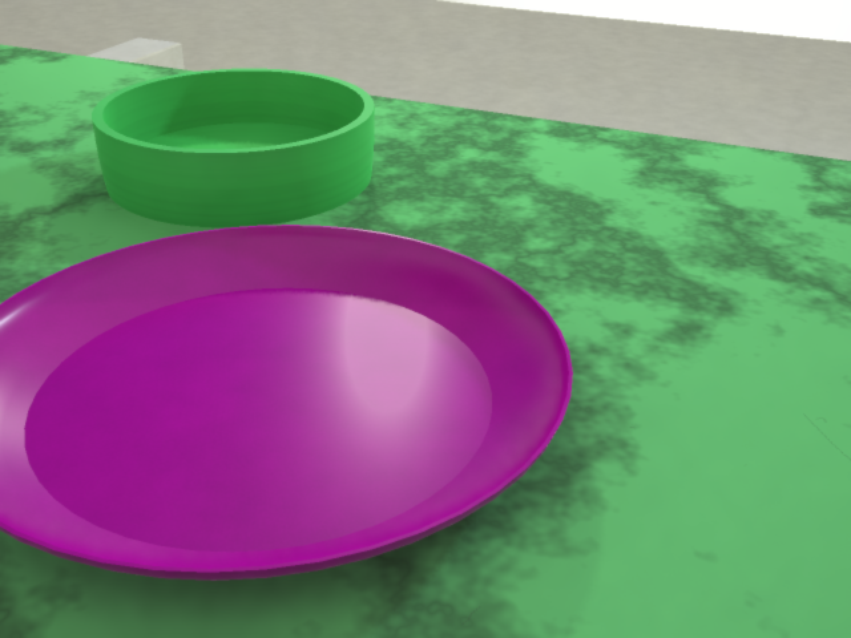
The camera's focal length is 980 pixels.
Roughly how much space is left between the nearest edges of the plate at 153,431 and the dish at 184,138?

5 cm

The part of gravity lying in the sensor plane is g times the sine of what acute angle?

61 deg

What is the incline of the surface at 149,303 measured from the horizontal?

21 deg

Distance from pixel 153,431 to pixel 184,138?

27 cm

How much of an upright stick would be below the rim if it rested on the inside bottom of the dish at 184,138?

3 cm

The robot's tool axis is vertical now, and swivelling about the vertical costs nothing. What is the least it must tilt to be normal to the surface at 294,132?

1 deg

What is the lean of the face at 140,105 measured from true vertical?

1 deg

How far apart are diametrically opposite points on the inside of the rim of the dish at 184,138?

13 cm

